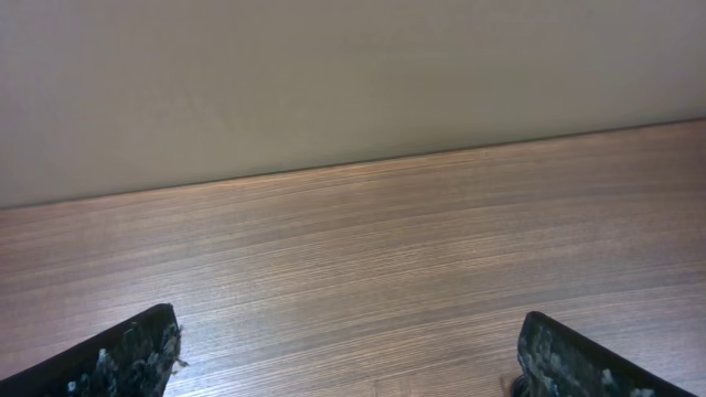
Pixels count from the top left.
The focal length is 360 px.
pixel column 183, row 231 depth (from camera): 0.474 m
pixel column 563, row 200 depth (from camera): 0.491 m
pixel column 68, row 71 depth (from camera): 0.339 m
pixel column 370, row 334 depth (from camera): 0.407 m
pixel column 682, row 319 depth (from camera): 0.412 m
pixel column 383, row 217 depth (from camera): 0.480 m
